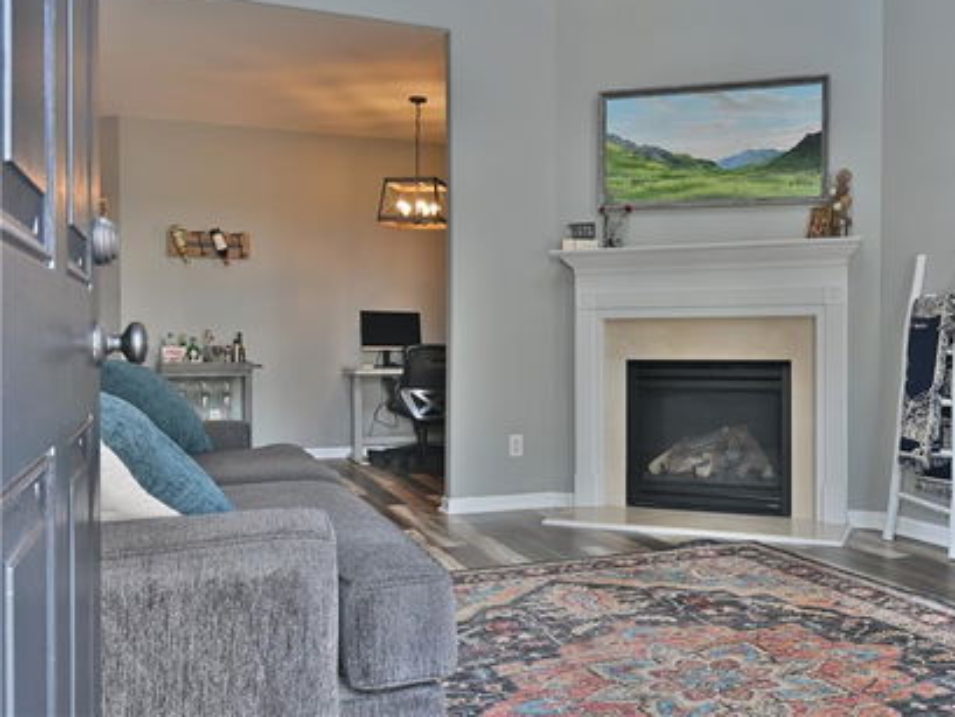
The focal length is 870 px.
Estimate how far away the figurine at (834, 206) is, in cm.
452.0
